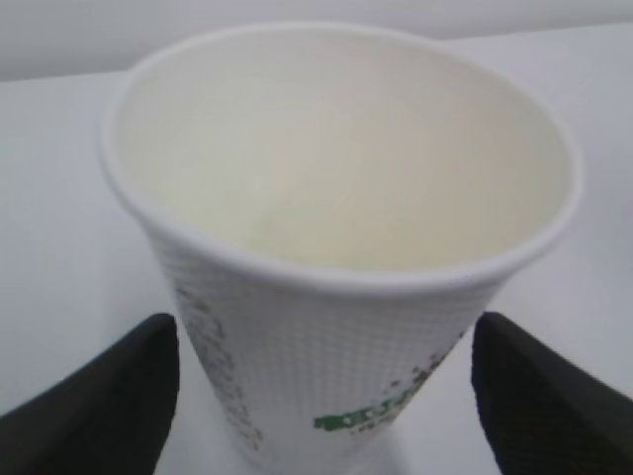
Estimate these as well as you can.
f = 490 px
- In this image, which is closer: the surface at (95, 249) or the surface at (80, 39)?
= surface at (95, 249)
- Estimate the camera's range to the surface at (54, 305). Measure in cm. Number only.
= 18.9
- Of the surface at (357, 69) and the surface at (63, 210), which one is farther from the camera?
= surface at (63, 210)
